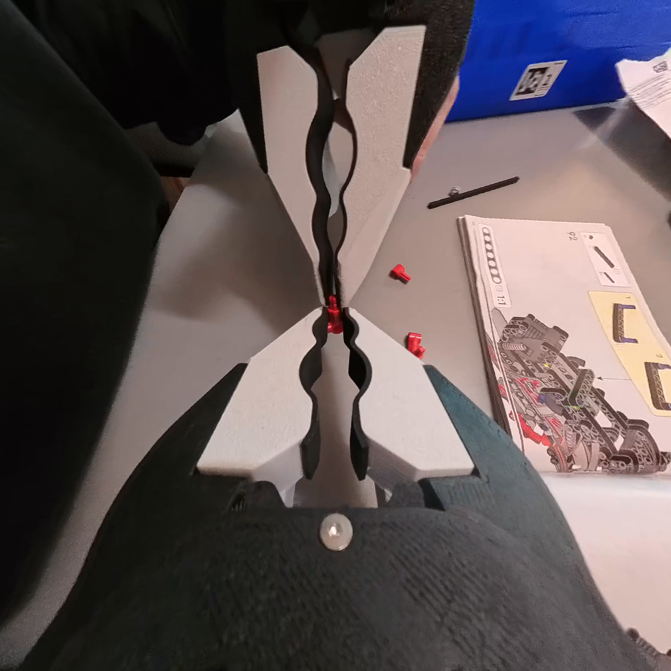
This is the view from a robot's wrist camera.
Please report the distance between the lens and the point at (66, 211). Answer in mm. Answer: The point at (66, 211) sits about 141 millimetres away.
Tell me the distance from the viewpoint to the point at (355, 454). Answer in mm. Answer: Depth: 148 millimetres.
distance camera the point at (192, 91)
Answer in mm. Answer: About 201 millimetres.
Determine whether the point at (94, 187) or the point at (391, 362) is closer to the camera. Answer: The point at (391, 362) is nearer the lens.
